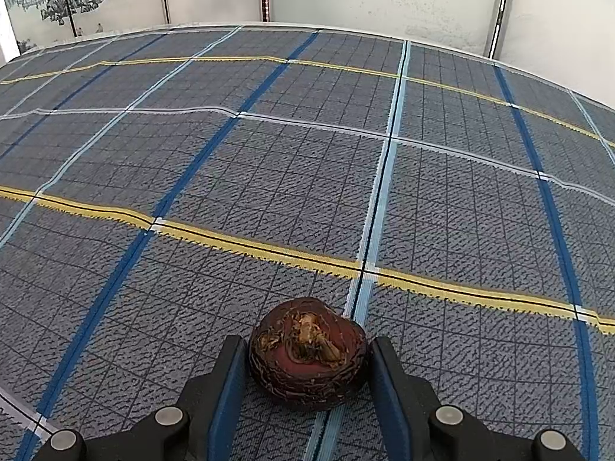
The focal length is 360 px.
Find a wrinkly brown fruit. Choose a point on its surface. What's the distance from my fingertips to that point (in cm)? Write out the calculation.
Where the fingertips would meet: pixel (307, 354), depth ≈ 12.9 cm
Wrinkly brown fruit: pixel (306, 353), depth ≈ 10.4 cm
Forward = object depth - fingertip depth = 10.4 - 12.9 = -2.5 cm
Right of the fingertips ≈ -0.1 cm
Down from the fingertips ≈ -0.8 cm
Total distance = sqrt(forward^2 + right^2 + down^2) = sqrt((-2.5)^2 + (-0.1)^2 + (-0.8)^2) = 2.6 cm
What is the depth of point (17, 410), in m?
0.104
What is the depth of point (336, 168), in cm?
19.5
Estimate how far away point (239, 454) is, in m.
0.104
